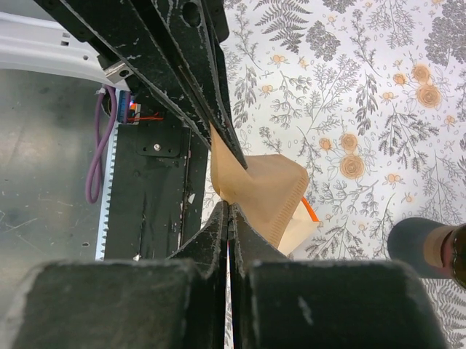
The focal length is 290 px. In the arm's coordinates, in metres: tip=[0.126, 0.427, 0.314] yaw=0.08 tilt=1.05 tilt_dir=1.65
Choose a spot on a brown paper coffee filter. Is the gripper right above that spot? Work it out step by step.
Brown paper coffee filter: at (258, 194)
Where the gripper would land: (226, 219)
Offset right in the image ≈ 0.019 m
Offset up in the image ≈ 0.011 m
Image right, in the arm's axes = (cos(yaw), sin(yaw)) = (cos(0.08), sin(0.08)) = (0.997, 0.080)
Image up, in the arm's axes = (-sin(yaw), cos(yaw)) = (-0.080, 0.997)
Move = offset right × image right + offset up × image up = 0.019 × (0.997, 0.080) + 0.011 × (-0.080, 0.997) = (0.018, 0.012) m
New position = tip + move = (0.126, 0.427) + (0.018, 0.012) = (0.144, 0.439) m
Length of the move = √(0.018² + 0.012²) = 0.022 m
Lined up (within 0.02 m)? 0.022 ≥ 0.02, so no
